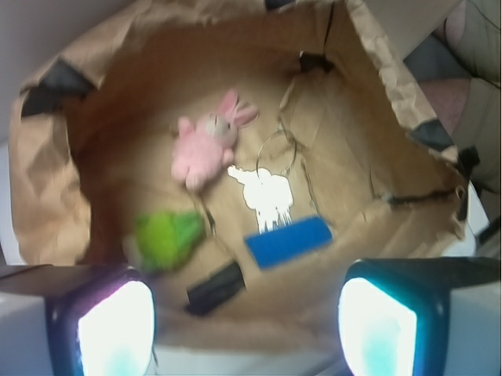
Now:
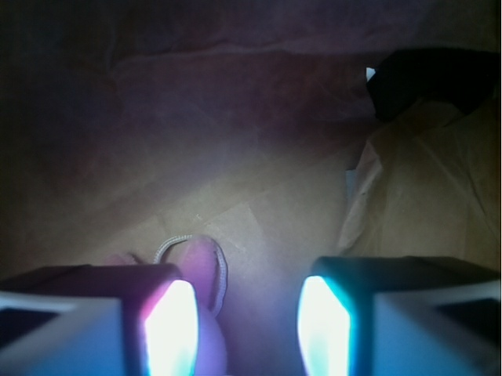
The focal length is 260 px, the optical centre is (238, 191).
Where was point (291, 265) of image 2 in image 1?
[264, 118]
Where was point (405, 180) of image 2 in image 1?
[306, 95]
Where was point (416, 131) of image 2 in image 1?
[313, 78]
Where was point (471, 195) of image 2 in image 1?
[329, 103]
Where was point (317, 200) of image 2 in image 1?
[275, 99]
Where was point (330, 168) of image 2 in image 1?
[282, 89]
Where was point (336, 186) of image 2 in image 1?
[283, 95]
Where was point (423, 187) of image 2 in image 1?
[312, 98]
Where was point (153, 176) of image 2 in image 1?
[220, 81]
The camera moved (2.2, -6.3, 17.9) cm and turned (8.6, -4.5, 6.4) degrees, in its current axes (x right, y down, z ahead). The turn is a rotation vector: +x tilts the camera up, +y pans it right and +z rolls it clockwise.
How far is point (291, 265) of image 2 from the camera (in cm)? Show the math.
Match in image 1: (264, 118)
Lens distortion: small
With the camera's turn undone = (264, 118) rotated by (-8.6, 4.5, -6.4) degrees = (278, 155)
Disparity in y = 155 - 265 = -110 px
Pixels from centre = 155 - 191 = -36 px
Depth = (focal length * move down - pixels from centre * move ahead) / disparity = (260 * (-6.3) - (-36) * 17.9) / (-110) = (-1638 - (-644.4)) / (-110) = -993.6 / (-110) = 9.0 cm
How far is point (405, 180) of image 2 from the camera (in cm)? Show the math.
Match in image 1: (306, 95)
Lens distortion: too large to triangulate
Depth ≈ 8.9 cm
